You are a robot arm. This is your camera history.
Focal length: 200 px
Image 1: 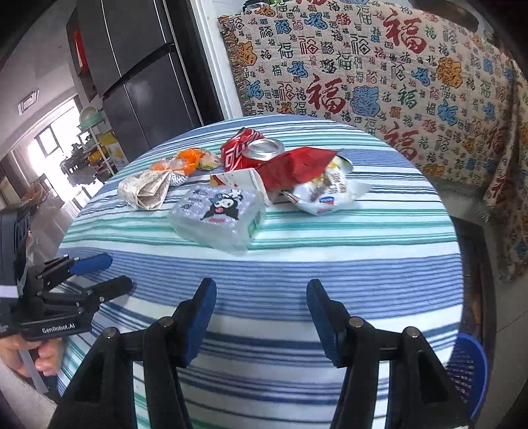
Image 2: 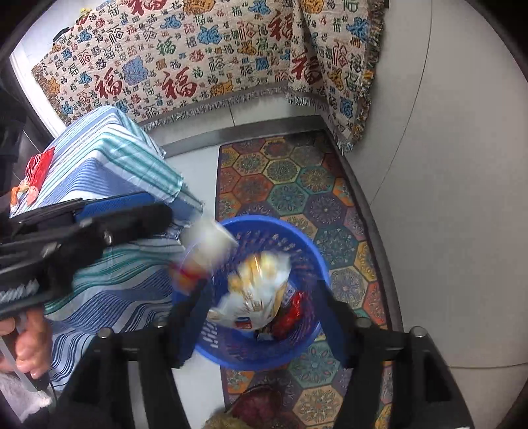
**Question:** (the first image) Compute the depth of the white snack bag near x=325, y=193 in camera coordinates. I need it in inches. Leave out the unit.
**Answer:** 6.6

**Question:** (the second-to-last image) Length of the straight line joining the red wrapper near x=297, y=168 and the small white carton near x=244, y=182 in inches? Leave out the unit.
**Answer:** 2.2

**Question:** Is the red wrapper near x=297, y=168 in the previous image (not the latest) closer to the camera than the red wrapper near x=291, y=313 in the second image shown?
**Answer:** yes

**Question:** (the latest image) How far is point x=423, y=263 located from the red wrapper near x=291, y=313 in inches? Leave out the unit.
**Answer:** 12.3

